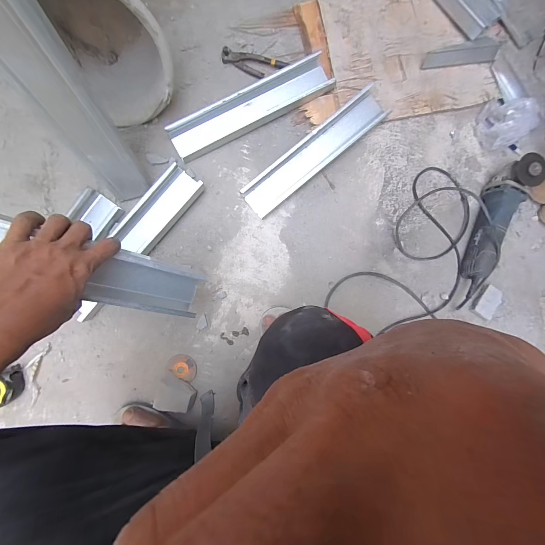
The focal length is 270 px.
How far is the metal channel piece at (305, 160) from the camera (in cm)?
61.2
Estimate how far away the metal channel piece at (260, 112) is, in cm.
60.6
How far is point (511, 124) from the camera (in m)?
0.593
